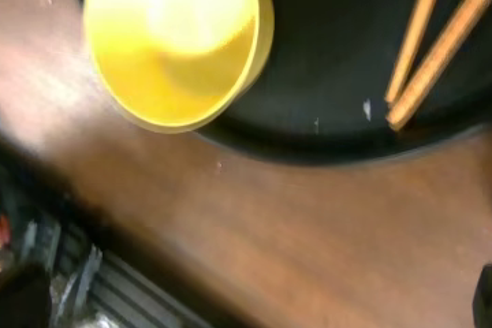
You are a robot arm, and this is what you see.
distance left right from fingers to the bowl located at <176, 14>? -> 0.057 metres left.
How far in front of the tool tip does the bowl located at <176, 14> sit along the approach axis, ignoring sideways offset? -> 0.226 metres.
